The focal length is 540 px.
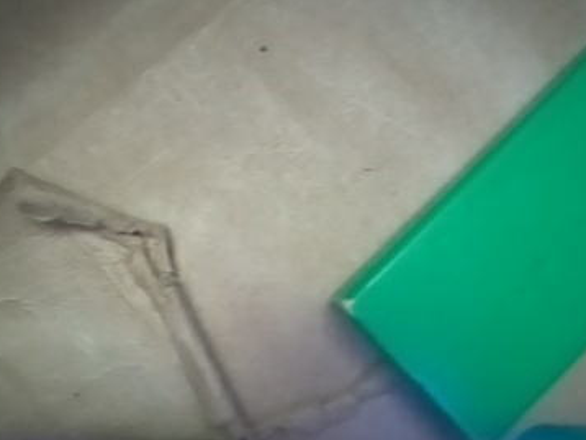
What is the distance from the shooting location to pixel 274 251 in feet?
0.29

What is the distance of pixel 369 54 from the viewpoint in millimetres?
93

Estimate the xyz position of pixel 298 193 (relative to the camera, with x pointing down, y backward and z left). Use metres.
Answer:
(-0.004, -0.089, -0.001)

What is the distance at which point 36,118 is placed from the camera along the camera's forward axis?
8.7 cm

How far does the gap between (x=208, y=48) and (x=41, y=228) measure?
4.0 cm

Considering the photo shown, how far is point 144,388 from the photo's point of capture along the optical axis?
0.08m

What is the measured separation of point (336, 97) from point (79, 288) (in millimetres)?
52

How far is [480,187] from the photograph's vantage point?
2.97 inches

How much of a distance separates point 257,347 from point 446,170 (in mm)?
42

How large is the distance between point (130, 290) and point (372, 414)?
4.3 cm

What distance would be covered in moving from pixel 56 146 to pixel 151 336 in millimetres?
34

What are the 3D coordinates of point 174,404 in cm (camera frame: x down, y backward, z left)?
(2.9, -8.1, 1.9)

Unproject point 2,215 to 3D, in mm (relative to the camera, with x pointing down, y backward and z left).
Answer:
(-1, -84, 47)

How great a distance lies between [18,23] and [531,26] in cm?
8.4

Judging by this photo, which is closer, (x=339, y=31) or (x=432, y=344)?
(x=432, y=344)

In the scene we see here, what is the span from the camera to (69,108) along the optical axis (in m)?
0.09

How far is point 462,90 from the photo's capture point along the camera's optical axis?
9.3 cm

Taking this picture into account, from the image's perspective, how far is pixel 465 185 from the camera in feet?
0.25

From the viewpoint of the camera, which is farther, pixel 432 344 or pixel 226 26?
pixel 226 26

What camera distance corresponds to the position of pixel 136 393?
8.1 cm
